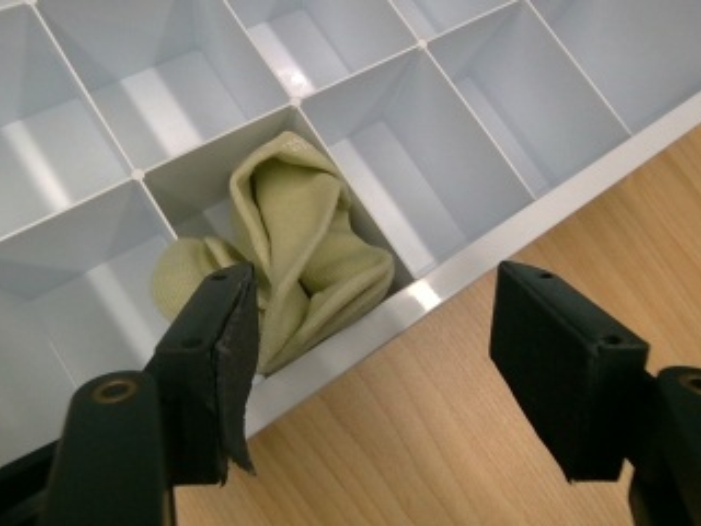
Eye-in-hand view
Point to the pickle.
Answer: I can't tell, because I don't see any pickle.
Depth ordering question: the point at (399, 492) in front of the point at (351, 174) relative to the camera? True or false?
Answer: true
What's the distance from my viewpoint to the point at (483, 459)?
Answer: It's about 0.204 metres away.
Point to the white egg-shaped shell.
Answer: I don't see the white egg-shaped shell anywhere in the frame.
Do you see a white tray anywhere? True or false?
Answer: true
